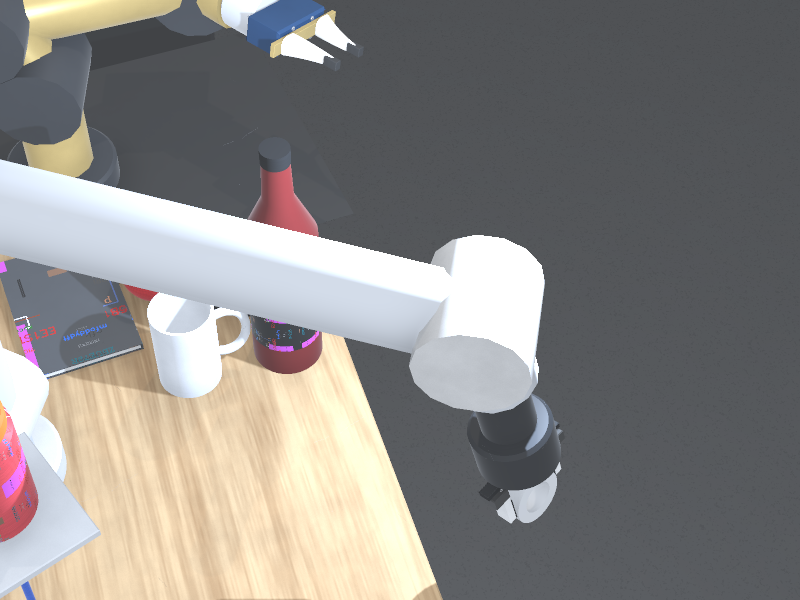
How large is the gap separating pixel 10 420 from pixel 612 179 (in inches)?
82.51

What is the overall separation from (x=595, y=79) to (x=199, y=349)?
6.284 ft

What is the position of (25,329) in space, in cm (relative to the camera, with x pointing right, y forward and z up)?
(-41.4, 146.3, -3.3)

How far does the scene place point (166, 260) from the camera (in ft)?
3.30

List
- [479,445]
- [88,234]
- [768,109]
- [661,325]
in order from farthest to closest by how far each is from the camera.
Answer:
[768,109] > [661,325] > [479,445] > [88,234]

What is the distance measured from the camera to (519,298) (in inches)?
39.95

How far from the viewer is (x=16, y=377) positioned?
126.4cm

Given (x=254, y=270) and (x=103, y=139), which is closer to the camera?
(x=254, y=270)

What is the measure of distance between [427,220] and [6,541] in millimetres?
1856

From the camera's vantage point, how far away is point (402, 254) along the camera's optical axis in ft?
8.88

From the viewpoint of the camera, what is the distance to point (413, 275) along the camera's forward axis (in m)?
1.02

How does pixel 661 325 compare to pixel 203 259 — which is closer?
pixel 203 259

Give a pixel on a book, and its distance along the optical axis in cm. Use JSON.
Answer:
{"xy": [67, 317], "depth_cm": 147.6}

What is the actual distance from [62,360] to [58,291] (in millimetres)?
100

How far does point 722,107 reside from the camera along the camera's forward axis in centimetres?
302.0

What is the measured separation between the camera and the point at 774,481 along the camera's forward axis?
2.38m

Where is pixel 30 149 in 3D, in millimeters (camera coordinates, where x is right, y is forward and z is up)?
(-431, 1545, 176)

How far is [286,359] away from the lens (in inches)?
56.06
